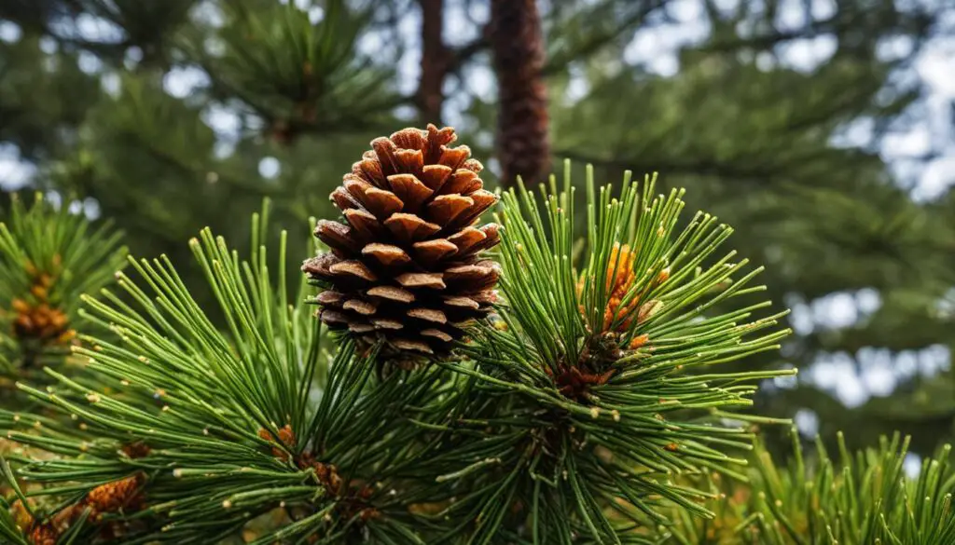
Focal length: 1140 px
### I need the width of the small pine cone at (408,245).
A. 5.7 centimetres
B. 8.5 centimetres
A. 5.7 centimetres

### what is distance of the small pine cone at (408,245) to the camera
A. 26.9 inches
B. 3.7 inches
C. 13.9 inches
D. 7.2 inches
C. 13.9 inches

